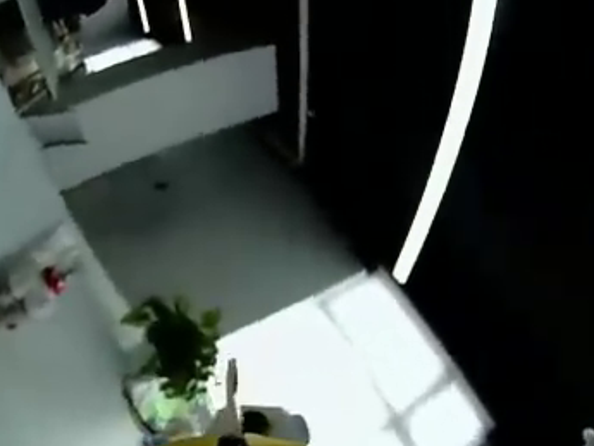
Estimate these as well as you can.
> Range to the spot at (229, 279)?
2.88 meters
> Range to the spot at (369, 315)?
2.83 meters
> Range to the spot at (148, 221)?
3.18 meters
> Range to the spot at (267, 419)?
0.23 meters
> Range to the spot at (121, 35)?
5.12 meters
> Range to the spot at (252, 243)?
3.14 meters
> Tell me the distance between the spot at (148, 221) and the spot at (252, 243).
0.99 meters
